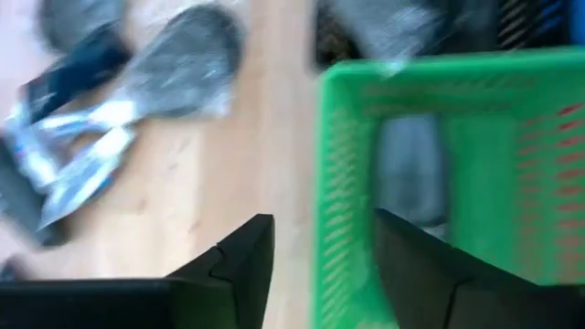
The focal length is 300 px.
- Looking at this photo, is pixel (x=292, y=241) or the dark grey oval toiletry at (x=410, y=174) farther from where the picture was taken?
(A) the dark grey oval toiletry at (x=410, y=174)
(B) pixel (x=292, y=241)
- B
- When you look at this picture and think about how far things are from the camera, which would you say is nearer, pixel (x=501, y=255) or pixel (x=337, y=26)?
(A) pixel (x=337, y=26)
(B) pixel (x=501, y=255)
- A
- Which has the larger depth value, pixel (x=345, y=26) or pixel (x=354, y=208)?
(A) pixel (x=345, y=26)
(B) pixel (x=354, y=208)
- B
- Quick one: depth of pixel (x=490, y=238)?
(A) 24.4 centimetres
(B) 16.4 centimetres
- B
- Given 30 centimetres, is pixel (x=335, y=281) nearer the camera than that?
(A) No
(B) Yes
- B
